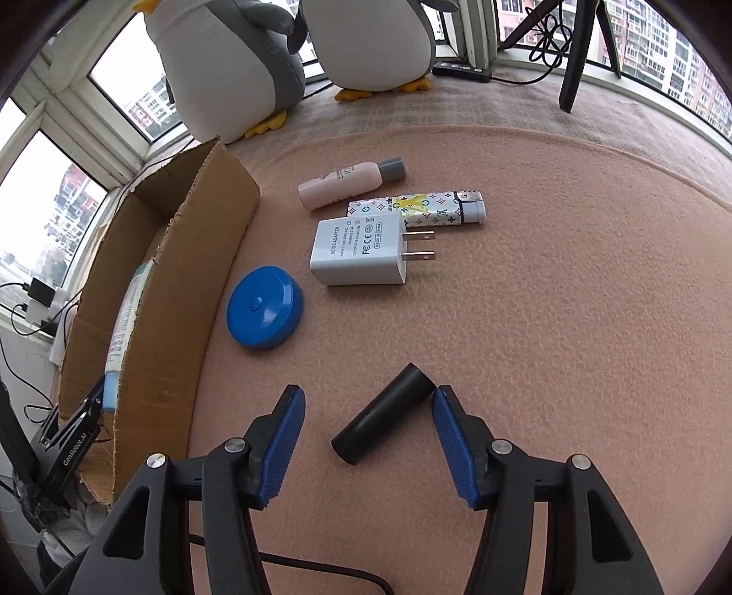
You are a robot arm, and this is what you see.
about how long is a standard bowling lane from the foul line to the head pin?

it's 60 feet, or about 18.3 meters.

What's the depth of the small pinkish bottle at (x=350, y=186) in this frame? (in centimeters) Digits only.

16.8

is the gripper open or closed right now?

it's open

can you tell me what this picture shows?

a gripper with blue-padded fingers is over a pinkish-tan cloth with a few small items on it, next to a cardboard box and two penguin plushies by the windows.

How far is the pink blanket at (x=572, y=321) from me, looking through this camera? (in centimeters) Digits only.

11.6

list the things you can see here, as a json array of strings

["black cylinder", "blue round lid", "white power adapter", "patterned tube", "small pinkish bottle with a grey cap", "cardboard box", "bottle in the box", "two penguin plushies", "pinkish-tan cloth", "black cables", "windows", "gripper fingers"]

